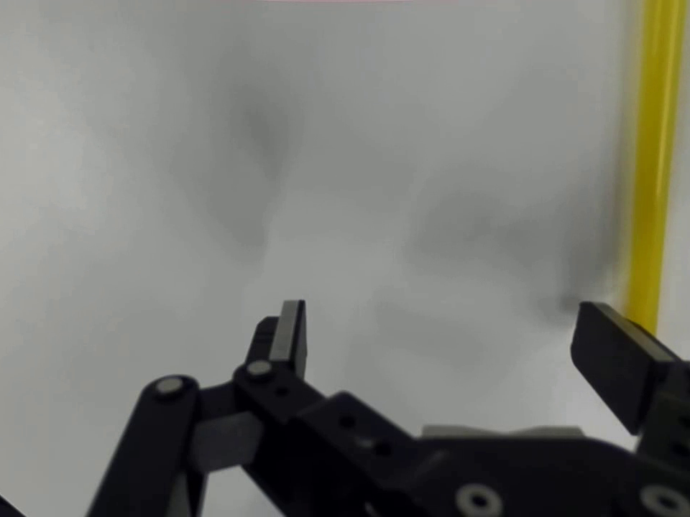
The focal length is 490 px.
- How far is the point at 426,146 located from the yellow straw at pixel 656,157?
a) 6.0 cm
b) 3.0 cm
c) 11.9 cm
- a)
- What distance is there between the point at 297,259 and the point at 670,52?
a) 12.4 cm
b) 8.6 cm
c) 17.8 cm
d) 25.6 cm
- a)
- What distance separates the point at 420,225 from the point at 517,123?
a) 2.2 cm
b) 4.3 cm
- b)
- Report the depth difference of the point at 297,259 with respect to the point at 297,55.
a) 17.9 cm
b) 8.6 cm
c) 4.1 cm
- c)
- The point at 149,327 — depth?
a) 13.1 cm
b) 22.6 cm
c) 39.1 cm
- b)
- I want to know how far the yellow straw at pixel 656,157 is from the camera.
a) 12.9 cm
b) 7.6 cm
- a)
